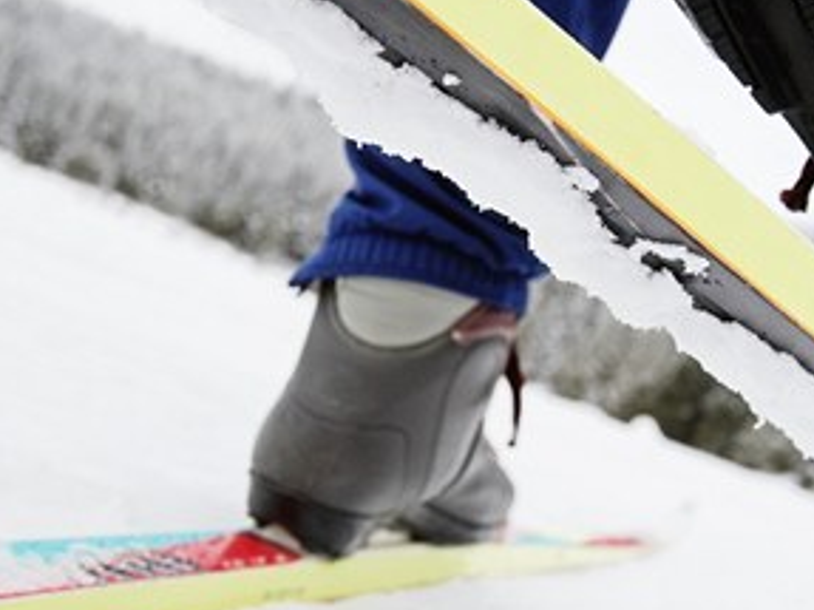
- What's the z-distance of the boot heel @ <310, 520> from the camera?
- 682 mm.
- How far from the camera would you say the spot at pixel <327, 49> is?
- 409 mm.
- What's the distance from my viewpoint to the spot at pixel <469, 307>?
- 674 mm.
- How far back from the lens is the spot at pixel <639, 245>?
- 460 mm.
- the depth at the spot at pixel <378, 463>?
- 670 mm.
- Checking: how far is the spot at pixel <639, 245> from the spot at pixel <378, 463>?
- 259 mm.
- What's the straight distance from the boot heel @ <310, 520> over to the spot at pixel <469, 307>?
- 136 mm.
